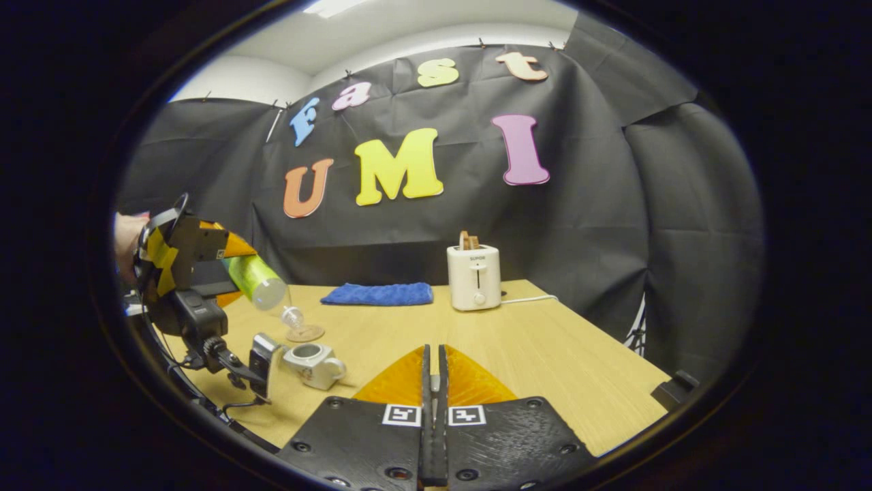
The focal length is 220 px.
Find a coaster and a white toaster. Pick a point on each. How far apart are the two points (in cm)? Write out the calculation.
Coaster: at (304, 333), depth ~ 37.9 cm
White toaster: at (474, 277), depth ~ 50.6 cm
Gap in the image plane ~ 40.2 cm
Depth gap = 50.6 - 37.9 = 12.7 cm
Total distance = sqrt(gap in the image plane**2 + depth gap**2) = sqrt(40.2**2 + 12.7**2) = 42.2 cm
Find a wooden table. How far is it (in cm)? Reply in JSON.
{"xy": [545, 354], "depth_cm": 27.3}
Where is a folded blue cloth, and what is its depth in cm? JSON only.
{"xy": [379, 294], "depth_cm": 66.2}
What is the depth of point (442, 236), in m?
0.747
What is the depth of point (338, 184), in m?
0.831
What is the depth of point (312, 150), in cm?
86.5
